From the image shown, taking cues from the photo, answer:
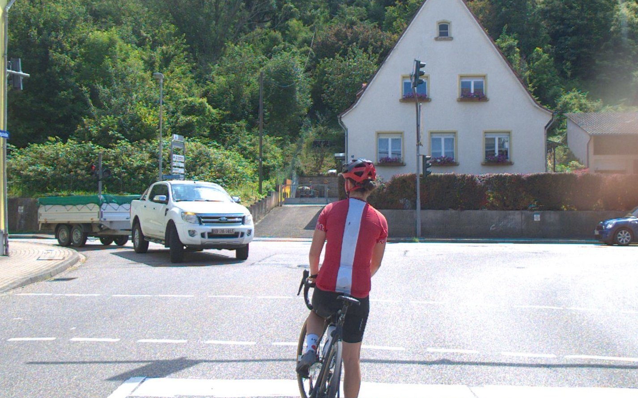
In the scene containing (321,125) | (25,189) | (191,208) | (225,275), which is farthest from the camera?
(321,125)

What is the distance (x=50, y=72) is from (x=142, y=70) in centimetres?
663

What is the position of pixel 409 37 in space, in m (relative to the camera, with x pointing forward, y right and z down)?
(34.95, 4.37, -7.50)

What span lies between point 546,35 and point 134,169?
49.9 meters

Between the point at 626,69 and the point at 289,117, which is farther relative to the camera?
the point at 626,69

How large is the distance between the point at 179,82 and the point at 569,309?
47.2m

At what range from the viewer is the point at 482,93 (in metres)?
34.5

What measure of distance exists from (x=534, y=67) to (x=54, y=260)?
57.3 metres

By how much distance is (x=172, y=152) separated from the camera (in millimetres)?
34967

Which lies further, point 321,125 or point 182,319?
point 321,125

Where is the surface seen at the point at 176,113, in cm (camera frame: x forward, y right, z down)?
(4603, -910, -521)

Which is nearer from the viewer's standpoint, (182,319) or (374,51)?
(182,319)

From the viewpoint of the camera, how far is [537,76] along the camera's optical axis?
65.2 m

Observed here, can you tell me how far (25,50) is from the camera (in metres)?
41.2

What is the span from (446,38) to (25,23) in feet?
78.9

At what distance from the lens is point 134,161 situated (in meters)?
33.2

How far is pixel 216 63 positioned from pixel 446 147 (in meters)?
35.9

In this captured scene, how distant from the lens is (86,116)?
41.9 metres

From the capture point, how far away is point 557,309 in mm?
9679

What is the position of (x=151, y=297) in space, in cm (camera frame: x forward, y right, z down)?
(1079, -248, 139)

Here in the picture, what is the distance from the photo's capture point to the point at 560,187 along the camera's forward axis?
94.7ft

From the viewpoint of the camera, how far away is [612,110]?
59.6m

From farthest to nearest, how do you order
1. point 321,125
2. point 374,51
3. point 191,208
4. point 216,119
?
point 374,51 > point 321,125 > point 216,119 > point 191,208
